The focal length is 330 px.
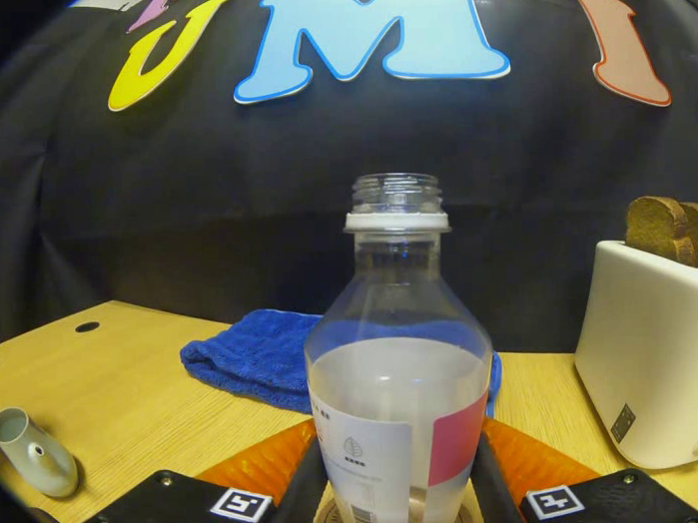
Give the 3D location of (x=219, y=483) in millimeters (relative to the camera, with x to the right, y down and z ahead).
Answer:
(-48, 81, 74)

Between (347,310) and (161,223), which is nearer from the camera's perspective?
(347,310)

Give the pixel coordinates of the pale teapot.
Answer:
(36,442)

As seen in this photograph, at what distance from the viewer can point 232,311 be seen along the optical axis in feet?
1.529

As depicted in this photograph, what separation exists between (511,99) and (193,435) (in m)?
0.499

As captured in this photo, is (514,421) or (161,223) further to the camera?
(161,223)

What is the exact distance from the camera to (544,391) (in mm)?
243

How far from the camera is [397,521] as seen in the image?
0.080 meters

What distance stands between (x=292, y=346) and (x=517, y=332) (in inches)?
10.53

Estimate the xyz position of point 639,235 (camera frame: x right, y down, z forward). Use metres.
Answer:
(0.234, -0.031, 0.177)

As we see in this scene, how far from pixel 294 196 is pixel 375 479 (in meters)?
0.356

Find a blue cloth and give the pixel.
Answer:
[254, 360]

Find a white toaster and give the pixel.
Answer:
(683,354)

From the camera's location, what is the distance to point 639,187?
9.92 inches

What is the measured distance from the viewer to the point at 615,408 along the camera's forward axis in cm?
14.9

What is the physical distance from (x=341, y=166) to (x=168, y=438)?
1.198ft

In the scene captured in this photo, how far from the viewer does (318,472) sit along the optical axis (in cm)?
9.7

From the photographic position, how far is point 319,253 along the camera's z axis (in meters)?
0.391

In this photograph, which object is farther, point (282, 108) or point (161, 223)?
point (161, 223)

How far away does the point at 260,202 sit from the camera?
398 millimetres
